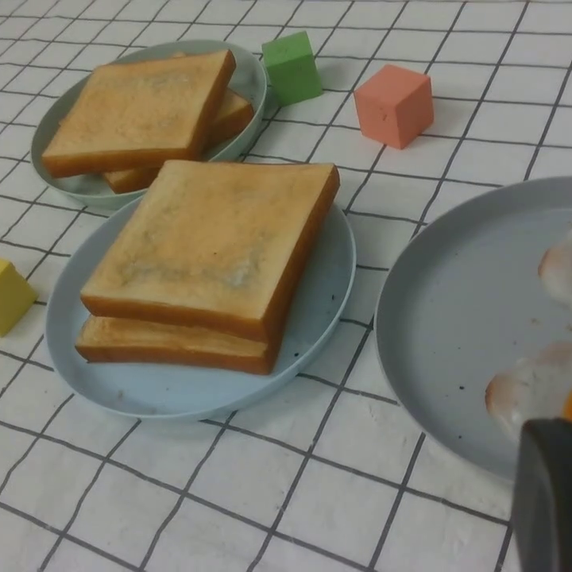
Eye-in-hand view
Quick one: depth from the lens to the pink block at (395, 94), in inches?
Maybe 18.0in.

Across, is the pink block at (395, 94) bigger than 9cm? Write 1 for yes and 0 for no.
0

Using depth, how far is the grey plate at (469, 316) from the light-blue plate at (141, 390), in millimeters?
Straight line: 182mm.

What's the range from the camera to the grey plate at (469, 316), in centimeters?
About 37.2cm.

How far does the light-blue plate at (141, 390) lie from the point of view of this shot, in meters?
I'd estimate 0.399m.

